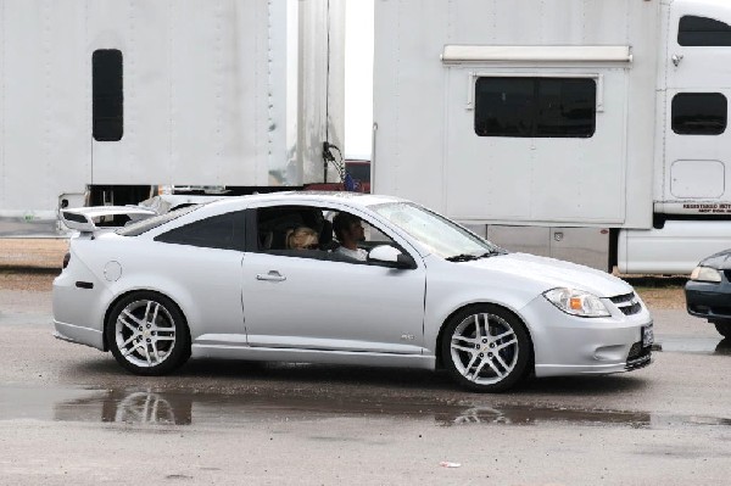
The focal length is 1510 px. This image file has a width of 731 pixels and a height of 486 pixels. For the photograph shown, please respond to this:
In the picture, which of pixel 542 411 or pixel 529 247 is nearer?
pixel 542 411

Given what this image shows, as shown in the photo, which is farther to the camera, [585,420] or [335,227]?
[335,227]

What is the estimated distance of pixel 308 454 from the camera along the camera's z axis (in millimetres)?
7859

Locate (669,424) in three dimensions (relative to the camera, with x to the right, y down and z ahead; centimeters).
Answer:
(178, 106, 887)

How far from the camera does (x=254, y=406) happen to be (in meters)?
9.45

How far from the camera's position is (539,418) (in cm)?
905

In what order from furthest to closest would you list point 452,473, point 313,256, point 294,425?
point 313,256 → point 294,425 → point 452,473

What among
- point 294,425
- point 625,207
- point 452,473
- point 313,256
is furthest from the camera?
point 625,207

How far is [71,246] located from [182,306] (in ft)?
3.70

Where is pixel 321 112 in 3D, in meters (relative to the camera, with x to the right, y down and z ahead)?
(-0.58, -1.71, 19.88)

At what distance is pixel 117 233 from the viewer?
11117 mm

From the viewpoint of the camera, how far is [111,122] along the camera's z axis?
18.6 metres

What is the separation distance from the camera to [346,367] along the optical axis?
1134 cm

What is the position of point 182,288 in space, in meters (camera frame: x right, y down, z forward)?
(-1.28, 0.32, 10.59)

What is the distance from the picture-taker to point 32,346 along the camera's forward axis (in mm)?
12438

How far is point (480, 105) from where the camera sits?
18.1 meters

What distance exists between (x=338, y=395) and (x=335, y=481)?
2.73 meters

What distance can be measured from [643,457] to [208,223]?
409cm

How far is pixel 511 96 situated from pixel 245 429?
10117 millimetres

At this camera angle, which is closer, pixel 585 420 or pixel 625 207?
pixel 585 420

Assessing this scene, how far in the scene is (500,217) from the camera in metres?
18.1

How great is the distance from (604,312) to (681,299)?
25.1ft

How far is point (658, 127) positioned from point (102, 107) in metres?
6.74
